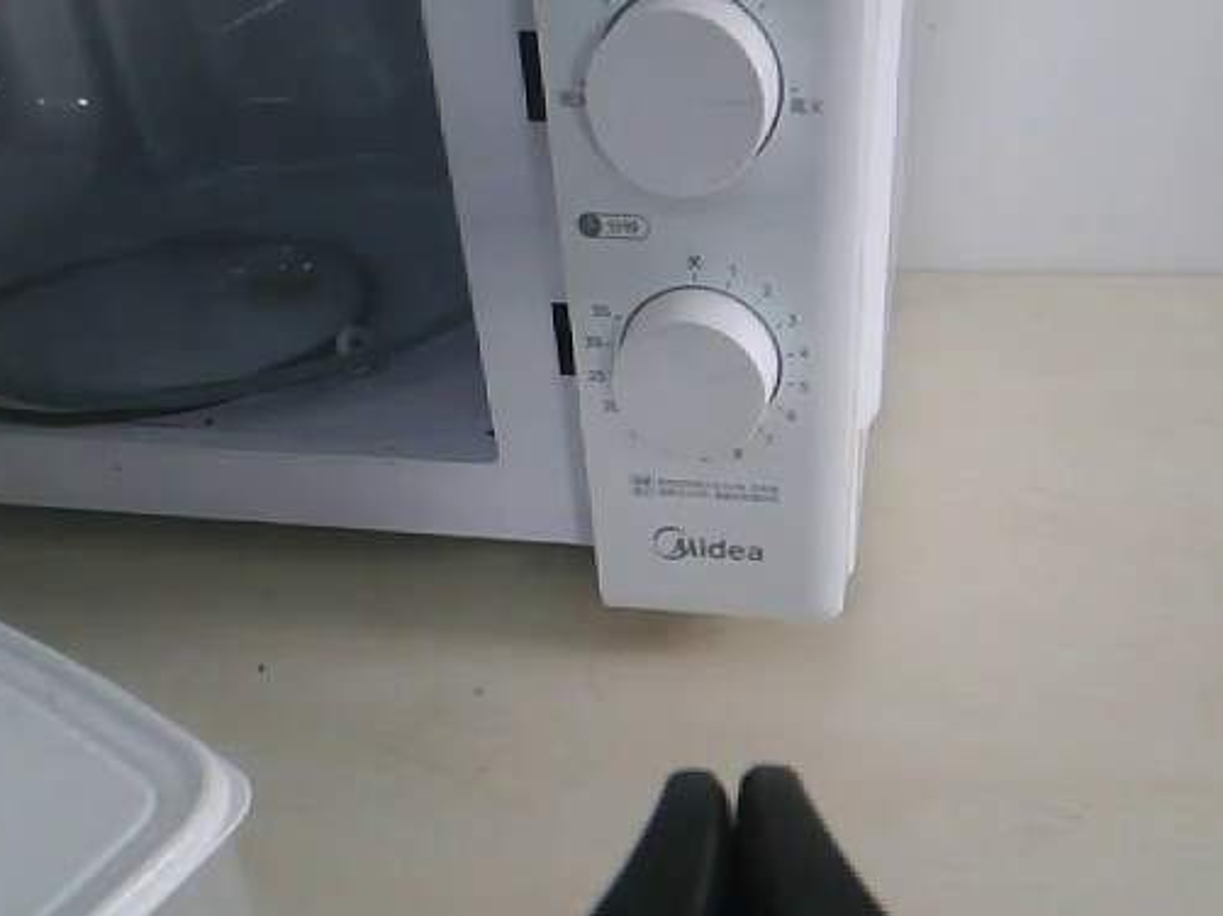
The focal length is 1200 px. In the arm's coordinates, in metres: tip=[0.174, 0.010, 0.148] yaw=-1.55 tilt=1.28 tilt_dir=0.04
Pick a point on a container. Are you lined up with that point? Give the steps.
Container: pixel (64, 853)
Where the gripper would land if lowered straight down: below the image
Offset right in the image ~ -0.158 m
Offset up in the image ~ 0.100 m
Image right, in the arm's axes = (cos(yaw), sin(yaw)) = (cos(-1.55), sin(-1.55)) = (0.021, -1.000)
Image up, in the arm's axes = (-sin(yaw), cos(yaw)) = (1.000, 0.021)
Move = offset right * image right + offset up * image up = -0.158 * (0.021, -1.000) + 0.100 * (1.000, 0.021) = (0.097, 0.160) m
Target = tip + move = (0.174, 0.010) + (0.097, 0.160) = (0.271, 0.170) m
Distance to move = sqrt(0.097**2 + 0.160**2) = 0.187 m
Lined up (within 0.02 m)? 0.187 >= 0.02, so no
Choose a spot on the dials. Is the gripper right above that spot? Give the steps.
Dials: pixel (700, 366)
Where the gripper would land if lowered straight down: below the image
Offset right in the image ~ -0.011 m
Offset up in the image ~ 0.204 m
Image right, in the arm's axes = (cos(yaw), sin(yaw)) = (cos(-1.55), sin(-1.55)) = (0.021, -1.000)
Image up, in the arm's axes = (-sin(yaw), cos(yaw)) = (1.000, 0.021)
Move = offset right * image right + offset up * image up = -0.011 * (0.021, -1.000) + 0.204 * (1.000, 0.021) = (0.204, 0.015) m
Target = tip + move = (0.174, 0.010) + (0.204, 0.015) = (0.378, 0.025) m
Distance to move = sqrt(0.204**2 + 0.015**2) = 0.205 m
Lined up (within 0.02 m)? 0.205 >= 0.02, so no
